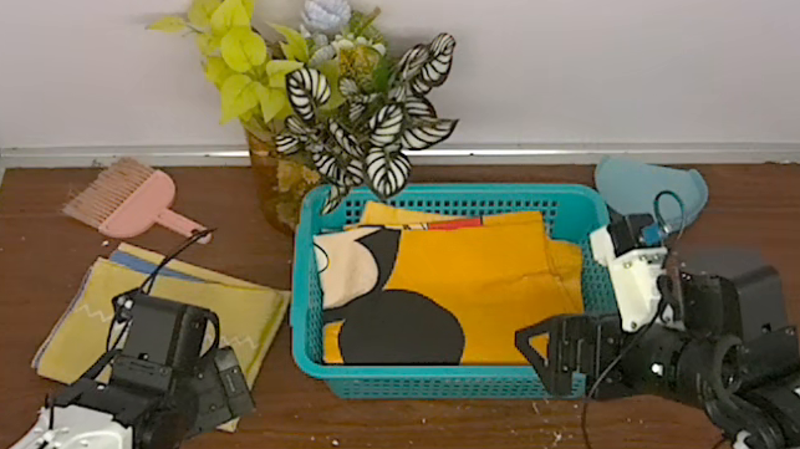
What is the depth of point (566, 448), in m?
0.96
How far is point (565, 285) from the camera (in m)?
1.00
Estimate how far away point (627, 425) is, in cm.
97.7
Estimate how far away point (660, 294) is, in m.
0.70
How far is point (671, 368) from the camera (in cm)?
67.4
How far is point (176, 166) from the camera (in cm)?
121.6
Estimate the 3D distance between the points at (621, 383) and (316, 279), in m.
0.39
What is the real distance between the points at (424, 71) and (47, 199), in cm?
54.2
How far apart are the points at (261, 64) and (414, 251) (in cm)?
27.6
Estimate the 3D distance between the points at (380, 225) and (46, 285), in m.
0.42
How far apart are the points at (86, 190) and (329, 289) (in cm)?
39.4
